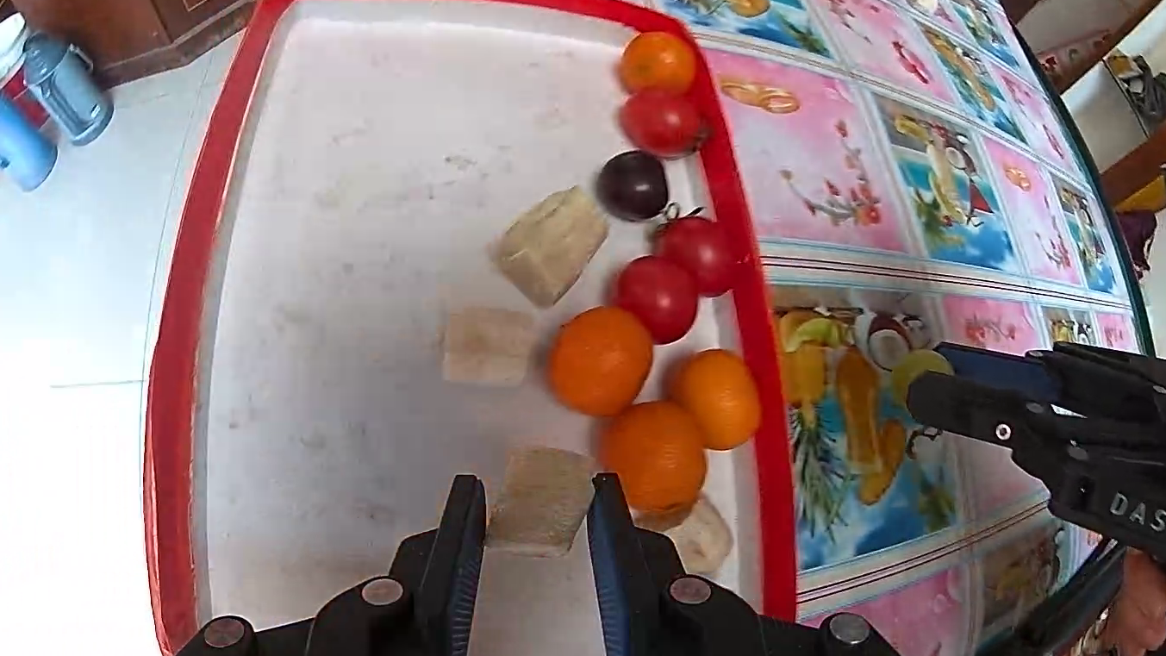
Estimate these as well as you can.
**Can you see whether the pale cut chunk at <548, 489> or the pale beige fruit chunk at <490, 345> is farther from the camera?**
The pale beige fruit chunk.

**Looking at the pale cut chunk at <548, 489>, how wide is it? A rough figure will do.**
2 cm.

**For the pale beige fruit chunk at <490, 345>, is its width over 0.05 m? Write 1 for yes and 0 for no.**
0

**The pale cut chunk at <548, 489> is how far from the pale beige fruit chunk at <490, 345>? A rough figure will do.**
6 cm.

